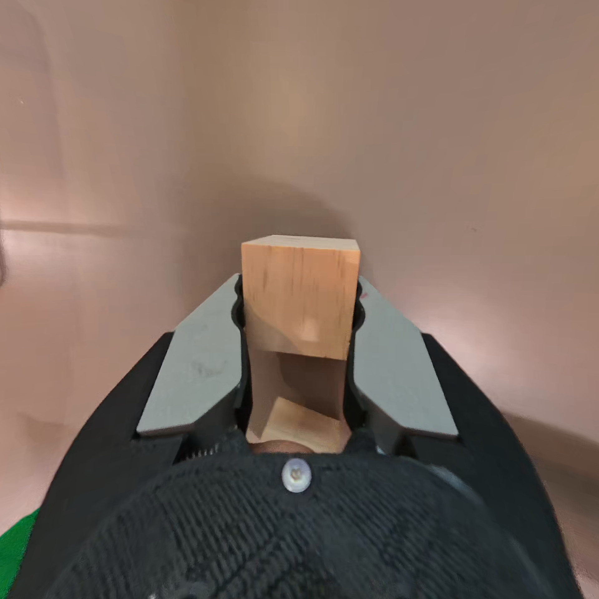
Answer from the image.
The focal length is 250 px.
Q: Compare the depth of the cube located at column 299, row 298 and the spot at pixel column 242, row 115; which is closer to the camera? Tell me briefly.
A: The cube located at column 299, row 298, I think.
Q: What's the camera depth reading for the spot at pixel column 557, row 250? Tell me briefly.
A: That's 13.4 centimetres.
Q: What's farther from the viewpoint: the spot at pixel column 382, row 18 or the spot at pixel column 23, row 581? Tell me briefly.
A: The spot at pixel column 382, row 18 is further.
Q: Please estimate how far the spot at pixel column 378, row 136 lies from the cube located at column 299, row 298. Tell me briefly.
A: 9.8 centimetres
Q: Say how far the spot at pixel column 557, row 250 is from the spot at pixel column 23, row 581. Tell me briefly.
A: My estimate is 21.7 centimetres.
Q: Going by depth from the camera, is the spot at pixel column 176, row 331 the nearer one relative to the spot at pixel column 378, row 136? (Y/N)
A: Y
